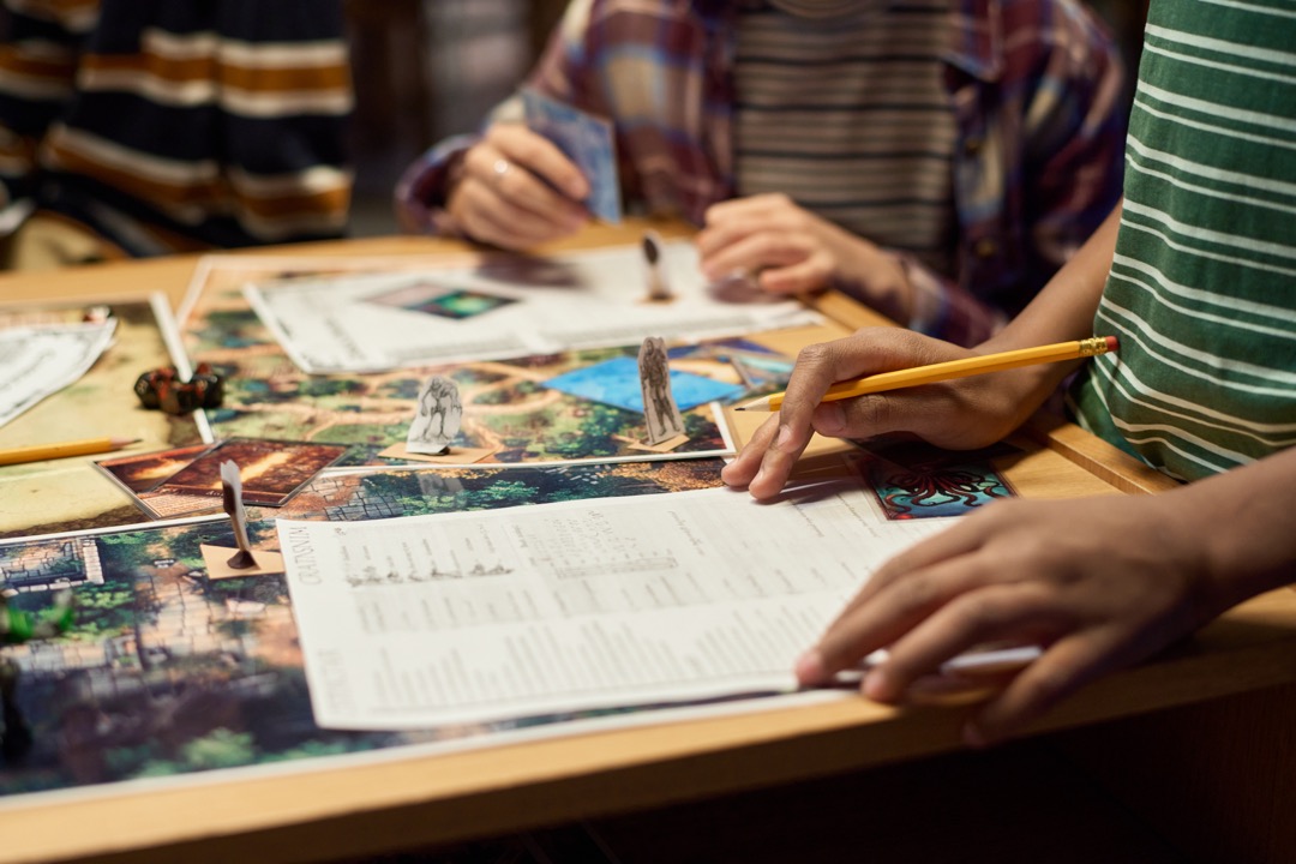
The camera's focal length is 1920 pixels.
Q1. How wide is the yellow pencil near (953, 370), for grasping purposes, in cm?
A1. Around 0.7 cm

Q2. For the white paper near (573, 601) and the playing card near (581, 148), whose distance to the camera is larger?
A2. The playing card

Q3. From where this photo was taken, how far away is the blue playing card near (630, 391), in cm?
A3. Around 97.0 cm

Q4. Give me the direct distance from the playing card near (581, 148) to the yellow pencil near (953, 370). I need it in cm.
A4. Around 43.3 cm

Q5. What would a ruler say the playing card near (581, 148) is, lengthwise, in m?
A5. Around 0.101 m

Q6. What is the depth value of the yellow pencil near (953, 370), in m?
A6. Around 0.840 m

